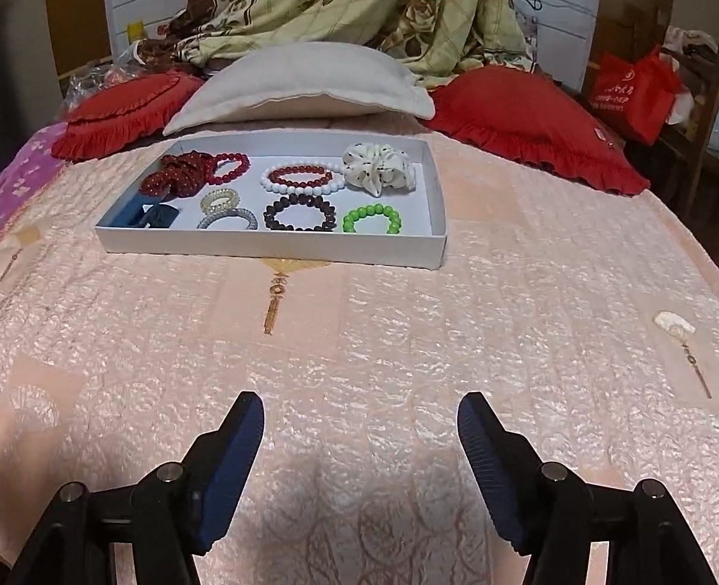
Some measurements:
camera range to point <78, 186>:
0.42 meters
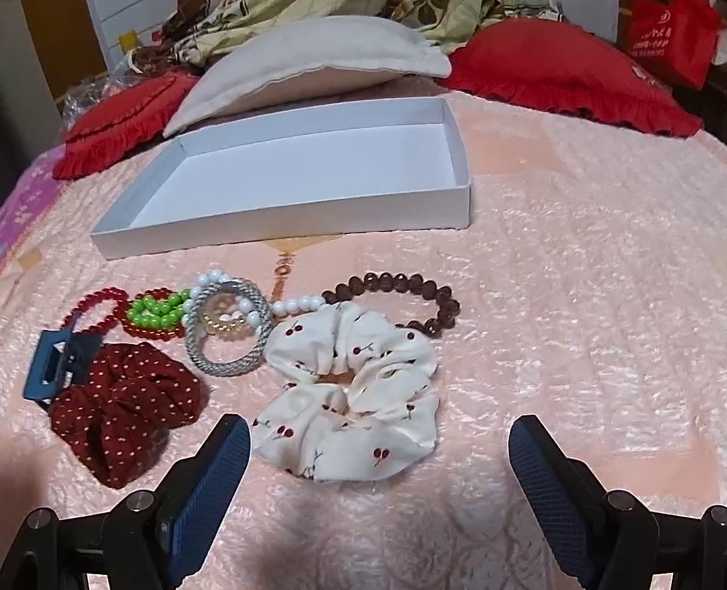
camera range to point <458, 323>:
0.21 meters
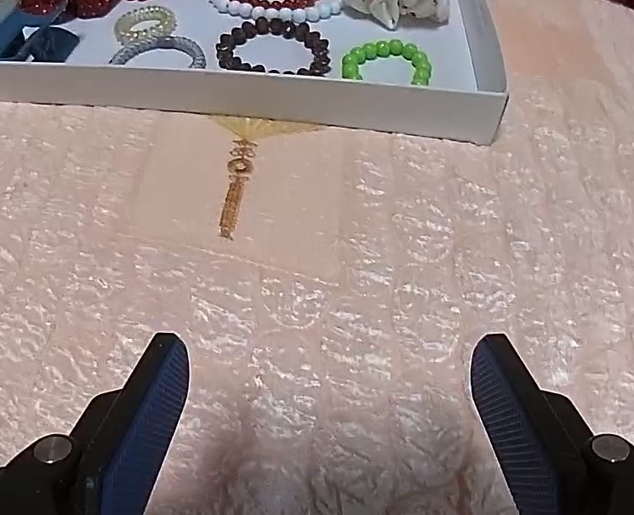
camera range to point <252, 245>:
0.22 meters
